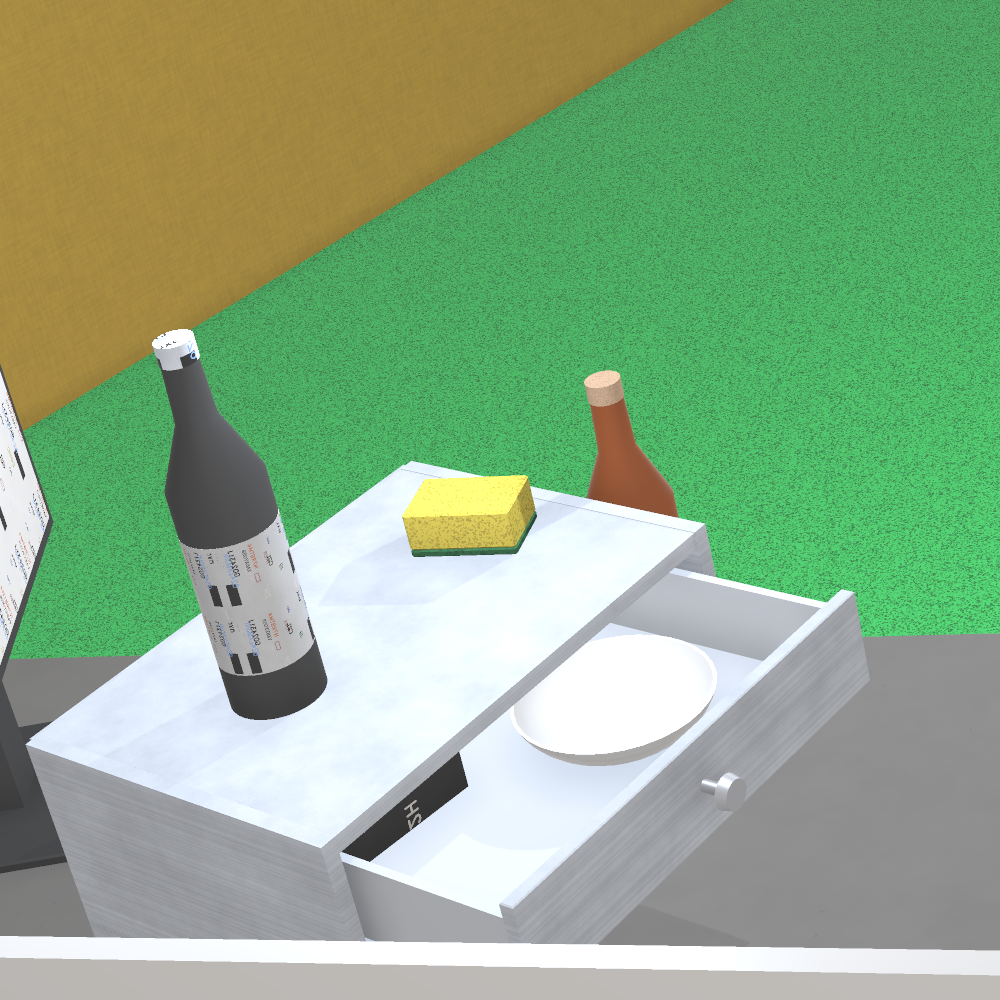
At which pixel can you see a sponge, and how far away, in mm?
[470,516], 2122 mm

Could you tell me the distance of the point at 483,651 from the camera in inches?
79.13

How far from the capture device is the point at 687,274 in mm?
4936

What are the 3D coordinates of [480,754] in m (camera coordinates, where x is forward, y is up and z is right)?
(2.064, -0.197, -0.015)

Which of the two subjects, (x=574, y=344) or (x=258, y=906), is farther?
(x=574, y=344)

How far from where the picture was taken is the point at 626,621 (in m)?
2.179

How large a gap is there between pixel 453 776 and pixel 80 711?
0.296 metres

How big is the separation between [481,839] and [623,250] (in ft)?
10.570

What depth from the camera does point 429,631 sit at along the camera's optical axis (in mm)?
2052

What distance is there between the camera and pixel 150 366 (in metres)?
5.093

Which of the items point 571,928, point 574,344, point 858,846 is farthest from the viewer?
point 574,344

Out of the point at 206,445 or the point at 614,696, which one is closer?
the point at 206,445

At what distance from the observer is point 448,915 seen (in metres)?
1.811

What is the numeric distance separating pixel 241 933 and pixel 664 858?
32.5 cm

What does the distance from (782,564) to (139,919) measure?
2.040 m

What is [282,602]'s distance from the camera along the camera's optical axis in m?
1.955

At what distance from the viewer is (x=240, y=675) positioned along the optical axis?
1.976m

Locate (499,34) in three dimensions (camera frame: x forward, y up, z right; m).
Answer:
(5.678, 0.991, -0.001)
